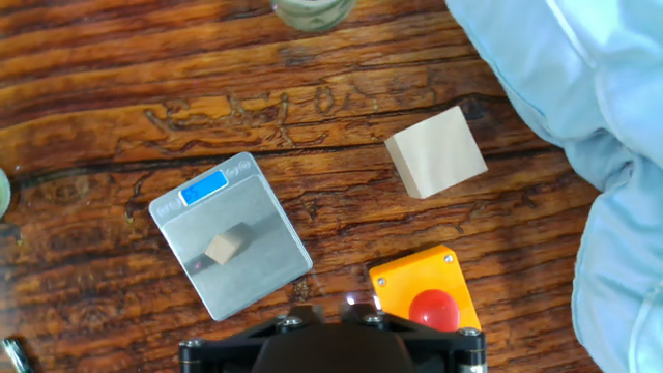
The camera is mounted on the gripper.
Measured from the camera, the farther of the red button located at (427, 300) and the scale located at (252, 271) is the scale.
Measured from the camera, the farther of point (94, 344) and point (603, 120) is point (94, 344).
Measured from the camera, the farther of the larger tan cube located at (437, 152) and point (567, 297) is point (567, 297).
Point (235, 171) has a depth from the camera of 42.1 cm.
